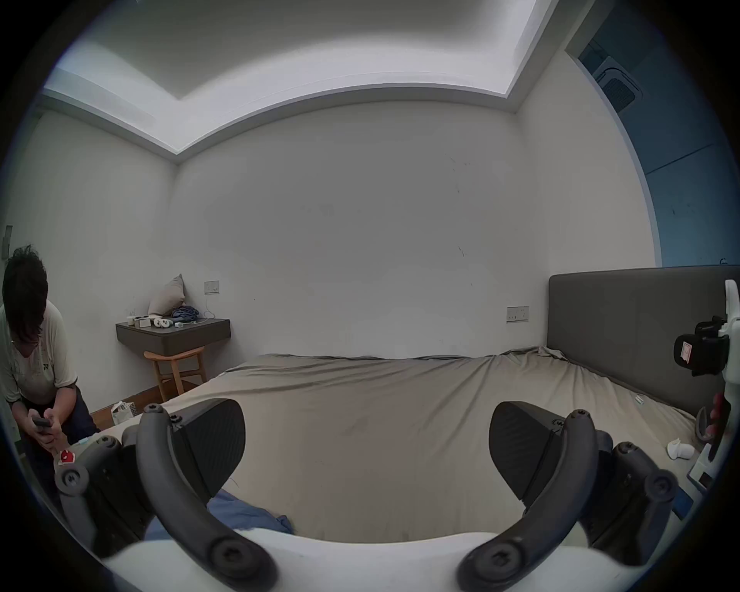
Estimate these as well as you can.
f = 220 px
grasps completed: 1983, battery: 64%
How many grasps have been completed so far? 1983 grasps
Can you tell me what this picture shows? A wide fisheye view of a bedroom with a bed in the middle, a person looking down at something in their hands on the left, and black gripper jaws in the foreground.
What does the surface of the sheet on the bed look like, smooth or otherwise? Wrinkled, with creases and folds
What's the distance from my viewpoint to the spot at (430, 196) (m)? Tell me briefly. I'd say 1.24 m.
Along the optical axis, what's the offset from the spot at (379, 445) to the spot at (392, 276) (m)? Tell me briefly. It's 0.76 m farther away.
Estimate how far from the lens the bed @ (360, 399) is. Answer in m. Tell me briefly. Looks like 0.81 m.
